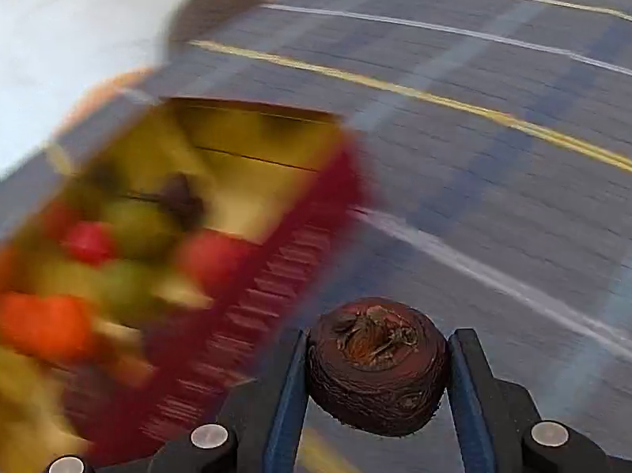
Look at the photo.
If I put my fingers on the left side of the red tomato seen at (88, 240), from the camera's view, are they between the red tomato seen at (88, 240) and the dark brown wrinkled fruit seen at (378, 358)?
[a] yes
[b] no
b
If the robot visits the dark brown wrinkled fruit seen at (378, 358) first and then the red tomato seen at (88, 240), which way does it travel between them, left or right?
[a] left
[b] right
a
